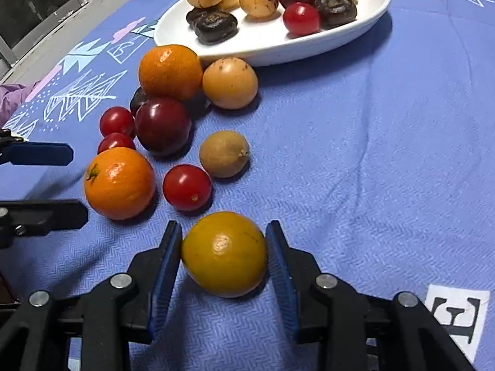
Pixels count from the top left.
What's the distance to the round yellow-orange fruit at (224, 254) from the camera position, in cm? 9.6 cm
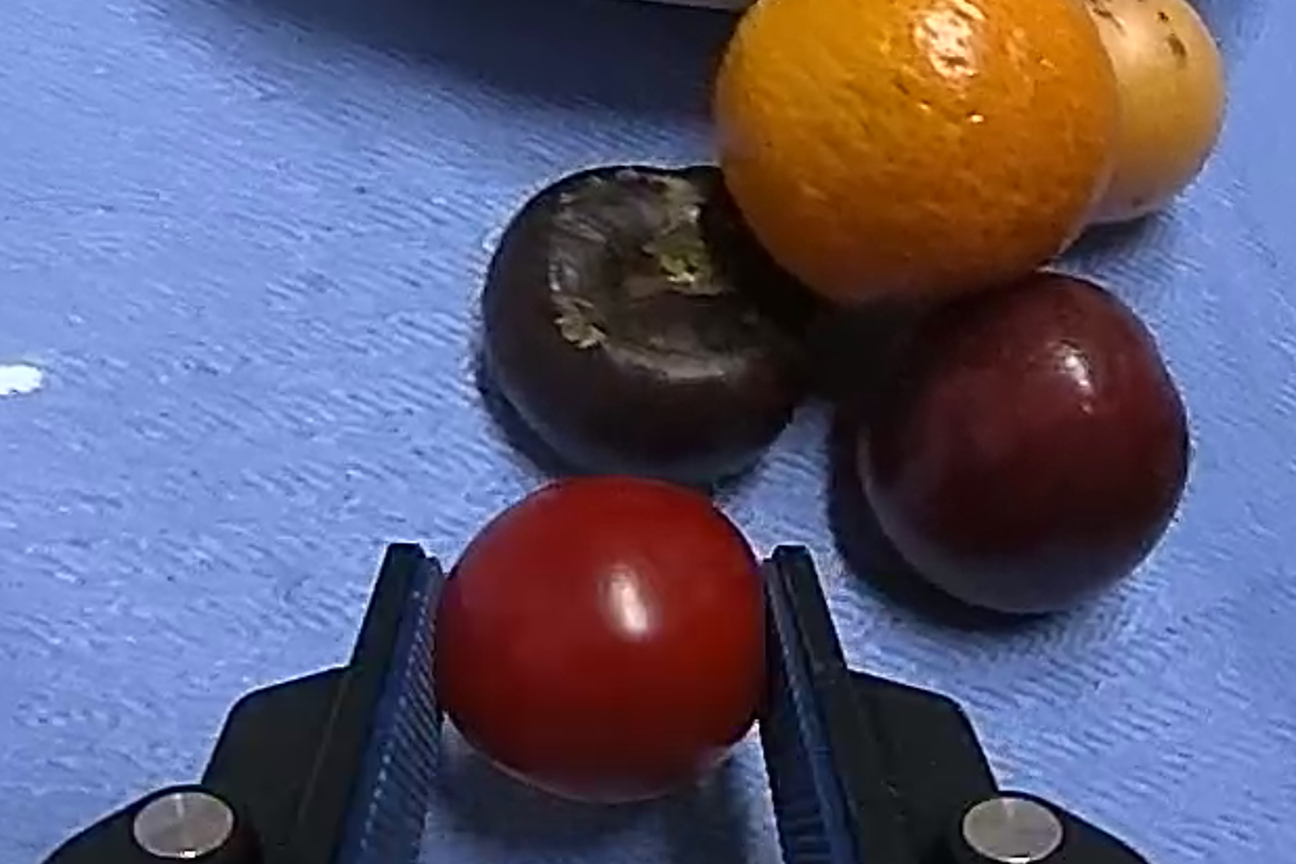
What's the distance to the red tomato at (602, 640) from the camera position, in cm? 10.3 cm
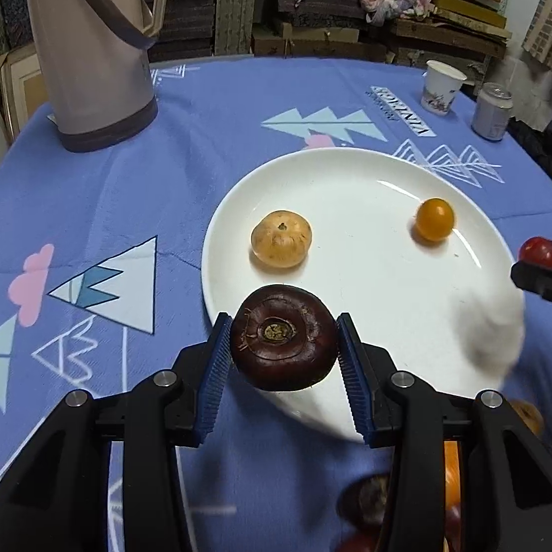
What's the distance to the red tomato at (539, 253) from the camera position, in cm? 14.2 cm
